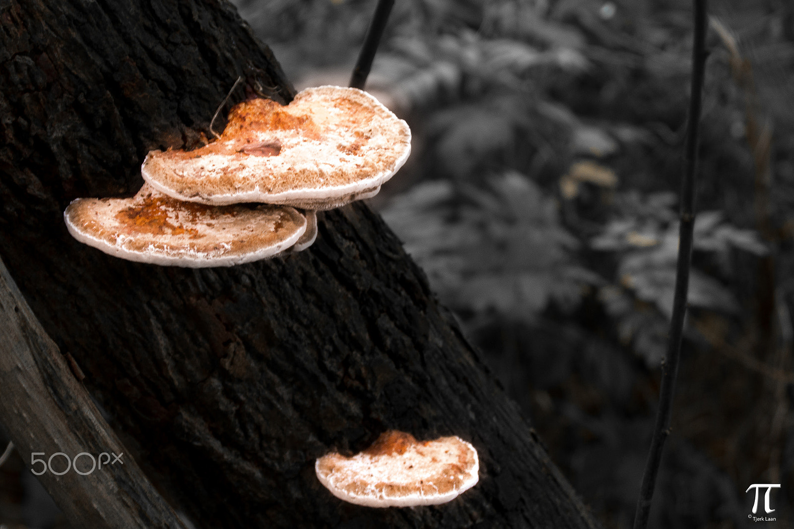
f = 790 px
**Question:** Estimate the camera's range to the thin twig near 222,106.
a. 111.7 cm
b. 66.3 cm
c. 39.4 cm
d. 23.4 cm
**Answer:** c

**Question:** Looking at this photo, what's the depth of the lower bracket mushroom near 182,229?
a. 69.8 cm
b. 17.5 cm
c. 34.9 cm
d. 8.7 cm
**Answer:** c

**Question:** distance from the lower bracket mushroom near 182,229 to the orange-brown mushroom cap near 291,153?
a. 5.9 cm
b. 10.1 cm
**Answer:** a

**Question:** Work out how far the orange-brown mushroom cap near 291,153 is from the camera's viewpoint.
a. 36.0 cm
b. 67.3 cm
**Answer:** a

